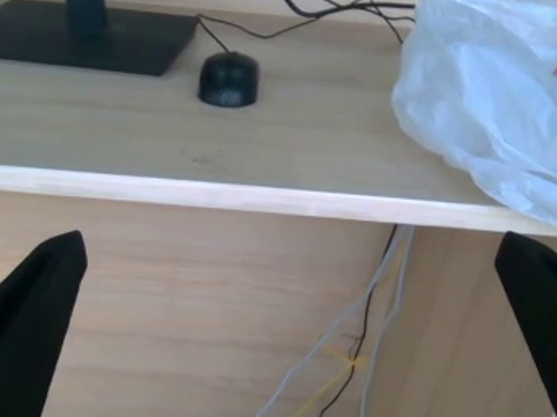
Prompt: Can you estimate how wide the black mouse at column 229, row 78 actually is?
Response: I'd estimate 0.048 m.

